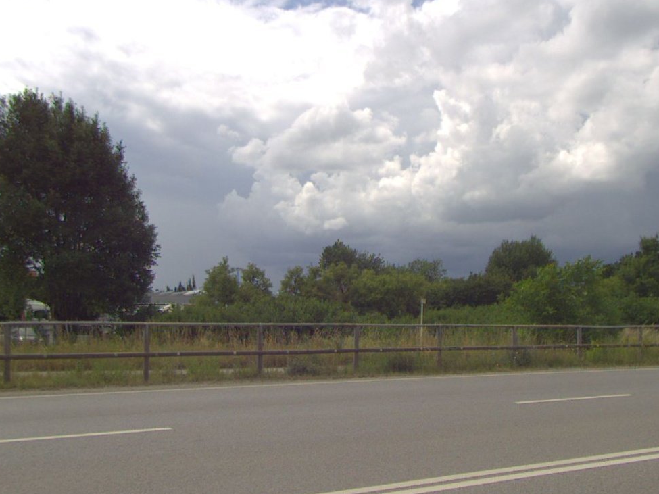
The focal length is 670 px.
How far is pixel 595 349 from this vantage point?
66.7ft

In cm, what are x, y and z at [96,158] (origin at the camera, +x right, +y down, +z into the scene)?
(-1224, -444, 3495)

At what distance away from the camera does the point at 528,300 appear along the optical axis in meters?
25.9

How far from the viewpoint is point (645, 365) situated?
17.7m

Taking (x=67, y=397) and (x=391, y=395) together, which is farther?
(x=391, y=395)

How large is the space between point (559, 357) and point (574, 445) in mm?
11973

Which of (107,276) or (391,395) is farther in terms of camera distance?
(107,276)

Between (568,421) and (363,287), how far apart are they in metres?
41.5

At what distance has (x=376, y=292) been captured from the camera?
49.9 meters

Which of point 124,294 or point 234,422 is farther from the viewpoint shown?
point 124,294

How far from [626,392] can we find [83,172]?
28.1 m

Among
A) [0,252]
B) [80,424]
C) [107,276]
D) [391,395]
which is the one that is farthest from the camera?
[107,276]

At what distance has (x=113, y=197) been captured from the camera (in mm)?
36250

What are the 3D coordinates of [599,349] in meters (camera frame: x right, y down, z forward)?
(8.10, 2.99, 20.22)

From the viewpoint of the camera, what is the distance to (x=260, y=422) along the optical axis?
839cm

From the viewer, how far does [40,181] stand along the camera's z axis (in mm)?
33101

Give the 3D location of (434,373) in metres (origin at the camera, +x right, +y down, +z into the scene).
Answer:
(2.33, 2.70, 14.73)

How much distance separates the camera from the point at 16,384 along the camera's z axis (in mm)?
11009

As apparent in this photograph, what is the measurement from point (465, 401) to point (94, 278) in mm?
26875

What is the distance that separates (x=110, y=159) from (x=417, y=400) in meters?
28.5

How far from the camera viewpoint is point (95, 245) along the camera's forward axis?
122 ft

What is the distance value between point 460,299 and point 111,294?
27.4m

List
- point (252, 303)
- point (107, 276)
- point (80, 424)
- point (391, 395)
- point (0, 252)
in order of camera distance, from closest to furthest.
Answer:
point (80, 424) < point (391, 395) < point (252, 303) < point (0, 252) < point (107, 276)
